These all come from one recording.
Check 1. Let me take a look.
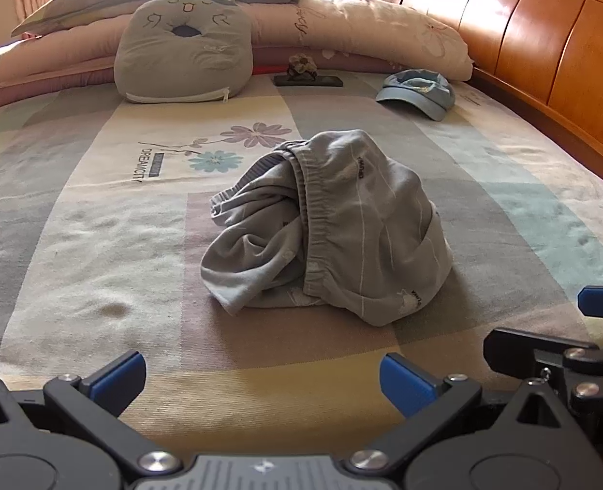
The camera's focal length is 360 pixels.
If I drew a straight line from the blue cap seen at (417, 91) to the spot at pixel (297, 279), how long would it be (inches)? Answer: Roughly 24.8 inches
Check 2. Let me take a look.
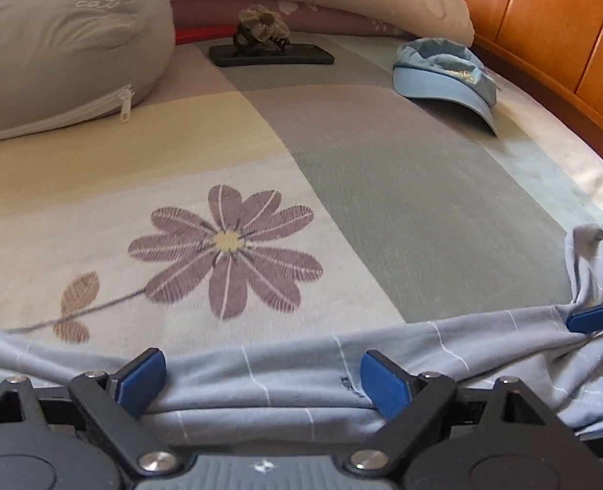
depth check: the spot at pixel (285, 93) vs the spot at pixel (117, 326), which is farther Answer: The spot at pixel (285, 93)
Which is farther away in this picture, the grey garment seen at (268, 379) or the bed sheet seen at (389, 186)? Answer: The bed sheet
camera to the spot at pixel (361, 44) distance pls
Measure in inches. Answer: Roughly 22.9 inches
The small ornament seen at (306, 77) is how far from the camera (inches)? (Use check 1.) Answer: Roughly 31.8 inches
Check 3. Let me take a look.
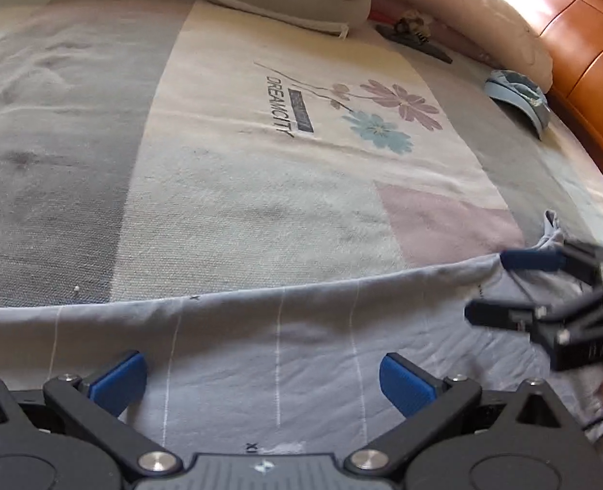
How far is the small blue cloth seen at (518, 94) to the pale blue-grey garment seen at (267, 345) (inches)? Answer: Roughly 28.8 inches
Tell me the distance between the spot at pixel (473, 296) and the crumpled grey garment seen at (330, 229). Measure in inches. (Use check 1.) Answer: Roughly 6.4 inches
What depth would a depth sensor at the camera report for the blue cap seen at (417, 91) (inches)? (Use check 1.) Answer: Roughly 28.7 inches
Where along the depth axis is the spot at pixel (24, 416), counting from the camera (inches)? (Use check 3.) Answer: Roughly 2.3 inches
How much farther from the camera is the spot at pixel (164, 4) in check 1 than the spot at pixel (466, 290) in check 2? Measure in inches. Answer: 18.6 inches
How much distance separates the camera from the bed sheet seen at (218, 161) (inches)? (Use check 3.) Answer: Roughly 9.0 inches
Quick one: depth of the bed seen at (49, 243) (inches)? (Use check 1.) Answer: Roughly 12.7 inches
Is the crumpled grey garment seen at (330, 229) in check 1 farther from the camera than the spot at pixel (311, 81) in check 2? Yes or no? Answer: No
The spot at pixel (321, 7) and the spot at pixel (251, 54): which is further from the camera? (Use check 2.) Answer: The spot at pixel (321, 7)
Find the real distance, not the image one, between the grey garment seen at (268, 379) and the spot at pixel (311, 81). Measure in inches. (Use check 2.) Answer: Roughly 14.1 inches
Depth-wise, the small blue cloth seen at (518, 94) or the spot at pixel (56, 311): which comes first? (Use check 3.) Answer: The spot at pixel (56, 311)
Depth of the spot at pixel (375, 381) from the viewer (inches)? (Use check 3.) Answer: Roughly 6.6 inches
